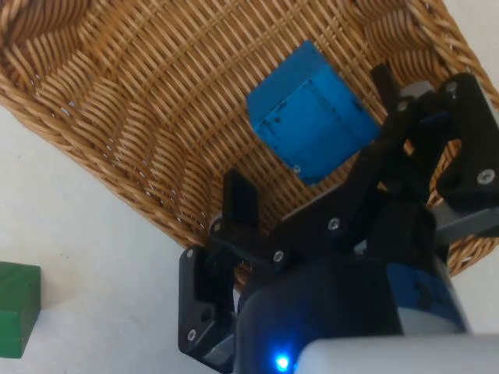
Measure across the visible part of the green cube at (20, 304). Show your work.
Physical size ≈ 6.9 cm
Edges: (20, 264), (20, 358)
Size in the image = 358 - 264 = 94 px
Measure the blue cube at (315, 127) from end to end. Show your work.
Physical size ≈ 6.4 cm
Edges: (272, 73), (343, 161)
Size in the image = sqrt((343 - 272)^2 + (161 - 73)^2) = 113 px
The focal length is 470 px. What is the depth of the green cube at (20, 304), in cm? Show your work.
Distance from the camera = focal length * physical size / size in the image = 470 * 6.9 / 94 = 34.5 cm
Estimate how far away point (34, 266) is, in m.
0.37
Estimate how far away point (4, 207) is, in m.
0.34
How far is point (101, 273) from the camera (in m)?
0.38
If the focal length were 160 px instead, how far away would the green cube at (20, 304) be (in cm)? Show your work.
Distance from the camera = focal length * physical size / size in the image = 160 * 6.9 / 94 = 11.7 cm
